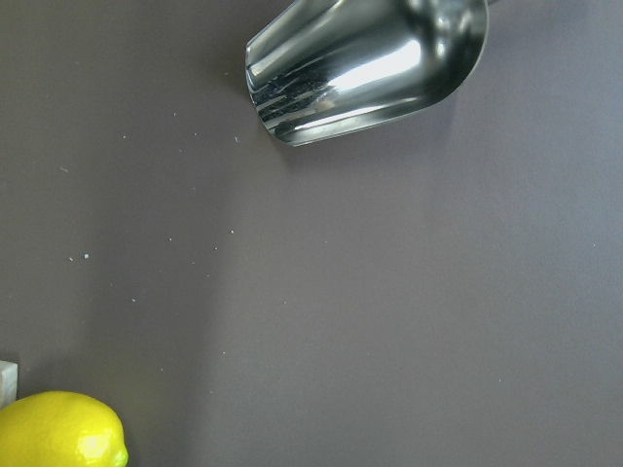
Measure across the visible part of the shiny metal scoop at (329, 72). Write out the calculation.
Actual span ~ 13.6 cm
Opposite edges: (246, 72), (470, 72)
Span in pixels = 470 - 246 = 224 px
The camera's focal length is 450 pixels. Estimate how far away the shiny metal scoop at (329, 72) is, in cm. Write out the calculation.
Distance = focal length * actual span / span in pixels = 450 * 13.6 / 224 = 27.3 cm
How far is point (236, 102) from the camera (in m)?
0.303
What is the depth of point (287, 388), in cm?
32.5
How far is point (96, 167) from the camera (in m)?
0.307
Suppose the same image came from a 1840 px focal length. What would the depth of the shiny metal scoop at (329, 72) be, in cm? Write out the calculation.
Distance = focal length * actual span / span in pixels = 1840 * 13.6 / 224 = 111.7 cm
